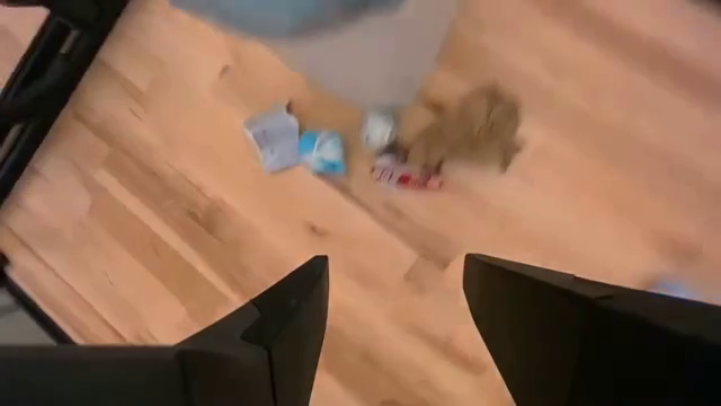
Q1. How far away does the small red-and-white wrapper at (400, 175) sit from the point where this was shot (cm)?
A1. It's about 38.5 cm away.

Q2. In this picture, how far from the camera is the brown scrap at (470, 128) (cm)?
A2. It's roughly 36.4 cm from the lens.

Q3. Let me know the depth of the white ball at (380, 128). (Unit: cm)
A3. The white ball at (380, 128) sits about 36.4 cm away.

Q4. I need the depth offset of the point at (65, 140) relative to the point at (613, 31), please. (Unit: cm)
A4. Approximately 12.5 cm.

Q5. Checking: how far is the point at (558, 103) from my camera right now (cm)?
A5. 36.7 cm.

